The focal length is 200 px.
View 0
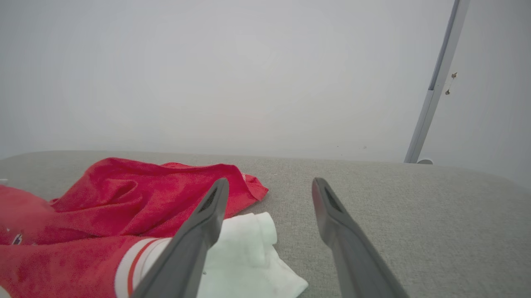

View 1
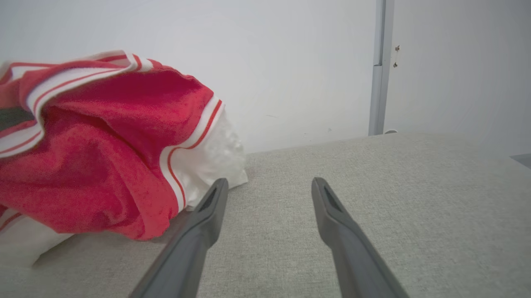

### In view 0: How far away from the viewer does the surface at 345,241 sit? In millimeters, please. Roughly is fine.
71 mm

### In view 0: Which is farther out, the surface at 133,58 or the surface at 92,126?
the surface at 92,126

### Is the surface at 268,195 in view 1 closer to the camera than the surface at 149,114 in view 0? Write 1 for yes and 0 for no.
1

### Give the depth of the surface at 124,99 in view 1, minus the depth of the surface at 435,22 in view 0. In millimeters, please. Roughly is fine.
-209 mm

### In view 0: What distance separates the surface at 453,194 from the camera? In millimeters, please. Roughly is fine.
273 mm

